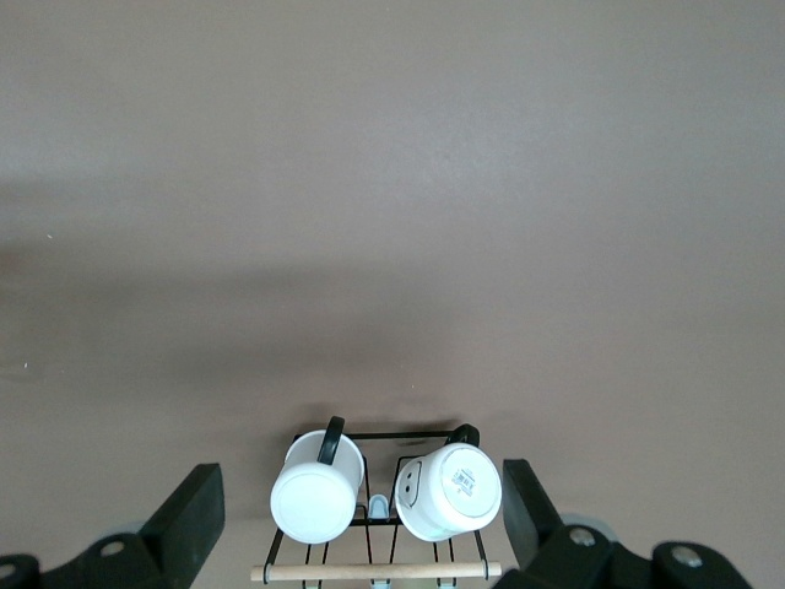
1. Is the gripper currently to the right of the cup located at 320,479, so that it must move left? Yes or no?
yes
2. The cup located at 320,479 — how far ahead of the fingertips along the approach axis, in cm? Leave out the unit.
29.7
